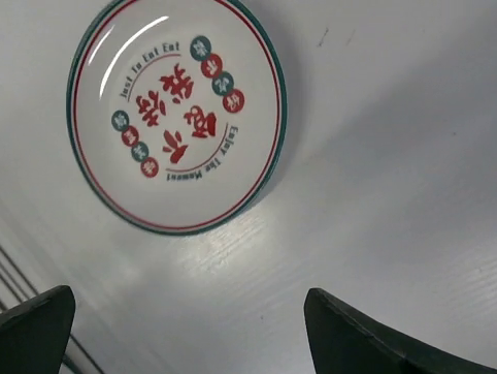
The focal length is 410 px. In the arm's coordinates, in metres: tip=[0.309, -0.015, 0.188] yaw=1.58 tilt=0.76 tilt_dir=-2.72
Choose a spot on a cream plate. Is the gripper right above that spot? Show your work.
Cream plate: pixel (176, 87)
Where the gripper would land: (277, 231)
Gap right in the picture ≈ -0.079 m
Gap up in the picture ≈ 0.107 m
Picture right, in the arm's axes = (cos(yaw), sin(yaw)) = (cos(1.58), sin(1.58)) = (-0.009, 1.000)
Picture up, in the arm's axes = (-sin(yaw), cos(yaw)) = (-1.000, -0.009)
Move = gap right × picture right + gap up × picture up = -0.079 × (-0.009, 1.000) + 0.107 × (-1.000, -0.009) = (-0.106, -0.080) m
New position = tip + move = (0.309, -0.015) + (-0.106, -0.080) = (0.203, -0.095) m
Distance to move = √((-0.106)² + (-0.080)²) = 0.133 m
Lined up (within 0.02 m)? 0.133 ≥ 0.02, so no
